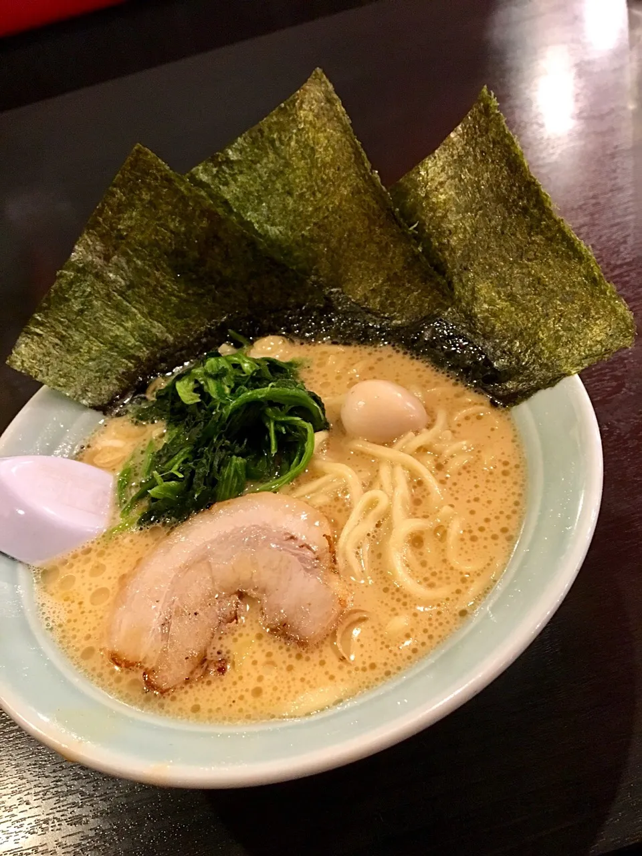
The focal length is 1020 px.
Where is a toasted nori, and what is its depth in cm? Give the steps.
Position in the image: (511, 259)
Edge pixels: (444, 141), (575, 372)
Span in the image = √((575 - 444)² + (372 - 141)²) = 266 px
True span ≈ 9.2 cm
Distance = focal length · true span / span in the image = 1020 · 9.2 / 266 = 35.3 cm
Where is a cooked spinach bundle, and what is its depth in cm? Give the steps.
Position in the image: (221, 437)
Edge pixels: (120, 498), (303, 385)
Span in the image = √((303 - 120)² + (498 - 385)²) = 215 px
True span ≈ 7.6 cm
Distance = focal length · true span / span in the image = 1020 · 7.6 / 215 = 36.1 cm
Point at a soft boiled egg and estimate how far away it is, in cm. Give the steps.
Position in the image: (381, 411)
Edge pixels: (341, 408), (427, 415)
Span in the image = √((427 - 341)² + (415 - 408)²) = 86 px
True span ≈ 3.0 cm
Distance = focal length · true span / span in the image = 1020 · 3.0 / 86 = 35.6 cm
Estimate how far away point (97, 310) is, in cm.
39.4
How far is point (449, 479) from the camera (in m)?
0.335
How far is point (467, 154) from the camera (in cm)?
36.0
